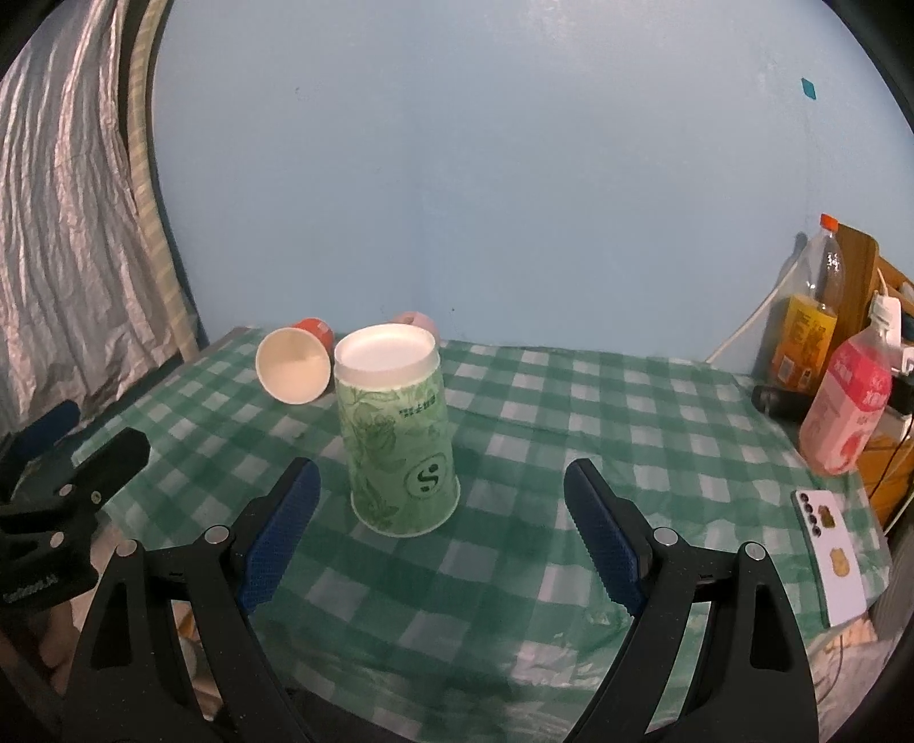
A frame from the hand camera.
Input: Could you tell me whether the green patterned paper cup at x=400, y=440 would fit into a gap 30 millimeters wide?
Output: No
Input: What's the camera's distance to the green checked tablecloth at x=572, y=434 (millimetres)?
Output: About 323 millimeters
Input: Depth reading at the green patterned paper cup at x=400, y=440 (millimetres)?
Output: About 196 millimeters
